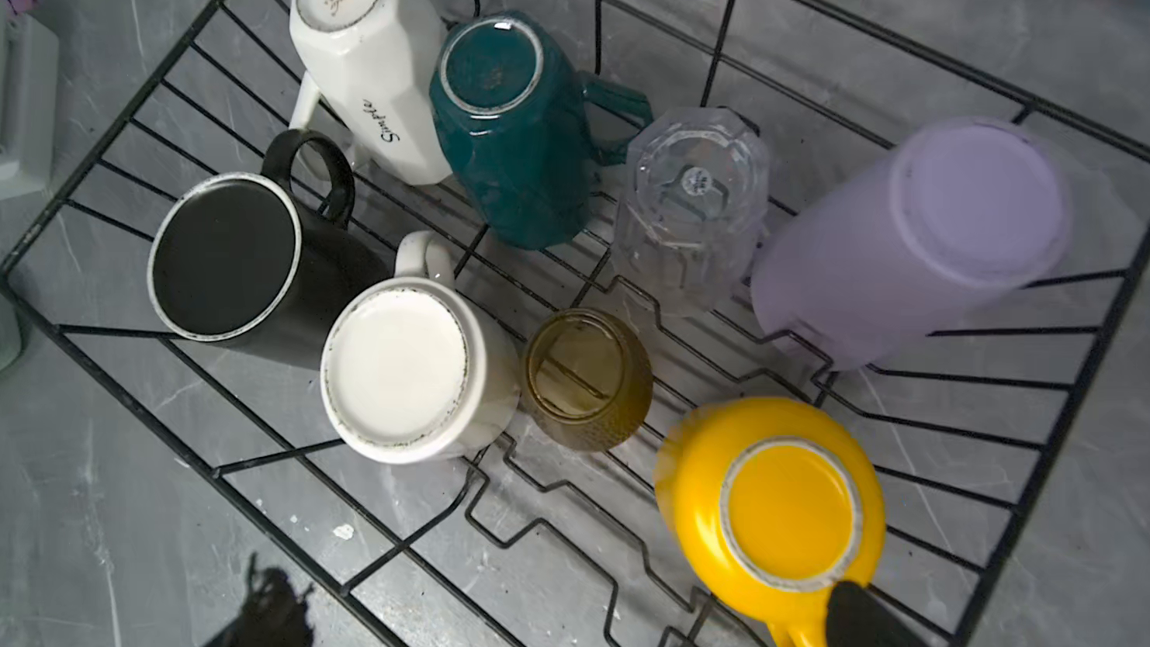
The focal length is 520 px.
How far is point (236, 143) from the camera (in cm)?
41.0
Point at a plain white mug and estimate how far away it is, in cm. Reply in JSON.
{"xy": [416, 360], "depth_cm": 24.0}
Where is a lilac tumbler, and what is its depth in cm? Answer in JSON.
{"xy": [949, 224], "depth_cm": 17.7}
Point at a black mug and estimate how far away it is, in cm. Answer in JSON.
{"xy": [256, 273], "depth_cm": 24.3}
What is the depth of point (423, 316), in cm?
24.3
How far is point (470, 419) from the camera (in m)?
0.238
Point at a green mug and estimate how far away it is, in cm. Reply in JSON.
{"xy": [509, 95], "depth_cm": 22.5}
